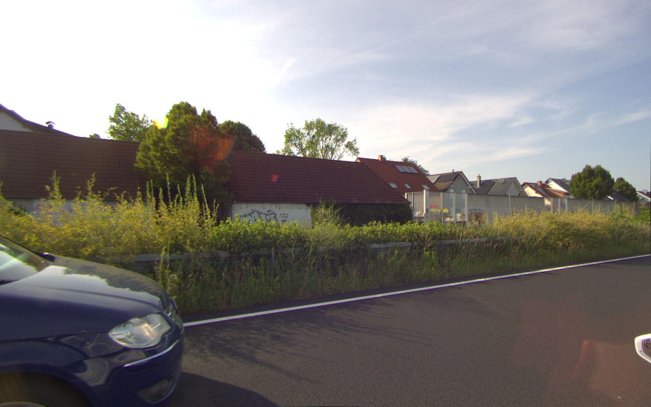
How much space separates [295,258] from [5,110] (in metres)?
38.5

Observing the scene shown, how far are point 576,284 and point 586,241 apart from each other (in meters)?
6.32

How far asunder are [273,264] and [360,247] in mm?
2405

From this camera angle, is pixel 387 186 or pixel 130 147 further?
pixel 387 186

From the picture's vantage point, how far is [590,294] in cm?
588

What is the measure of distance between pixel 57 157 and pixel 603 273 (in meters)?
26.5

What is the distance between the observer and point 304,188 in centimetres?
2753

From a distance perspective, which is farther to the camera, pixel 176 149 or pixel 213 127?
pixel 213 127

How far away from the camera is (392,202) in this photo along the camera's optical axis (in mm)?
31589

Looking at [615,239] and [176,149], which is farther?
[176,149]

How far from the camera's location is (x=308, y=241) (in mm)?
6708

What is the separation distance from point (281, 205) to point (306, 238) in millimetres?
19703

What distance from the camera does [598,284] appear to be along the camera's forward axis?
664 centimetres

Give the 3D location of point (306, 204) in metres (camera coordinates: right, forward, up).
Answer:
(-1.77, 27.20, 0.12)

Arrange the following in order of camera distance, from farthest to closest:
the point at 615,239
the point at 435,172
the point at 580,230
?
the point at 435,172
the point at 615,239
the point at 580,230

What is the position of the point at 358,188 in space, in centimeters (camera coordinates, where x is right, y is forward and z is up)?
(277, 3043, 157)

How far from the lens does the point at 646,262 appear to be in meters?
9.64

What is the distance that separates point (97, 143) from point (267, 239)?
21677 mm

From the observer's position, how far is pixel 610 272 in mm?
7967

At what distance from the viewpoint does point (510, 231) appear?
34.3ft

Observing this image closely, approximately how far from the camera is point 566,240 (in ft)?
37.5

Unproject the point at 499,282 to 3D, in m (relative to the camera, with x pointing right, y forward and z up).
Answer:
(3.45, 6.72, -1.47)

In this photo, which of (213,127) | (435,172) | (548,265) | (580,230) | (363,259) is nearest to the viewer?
(363,259)
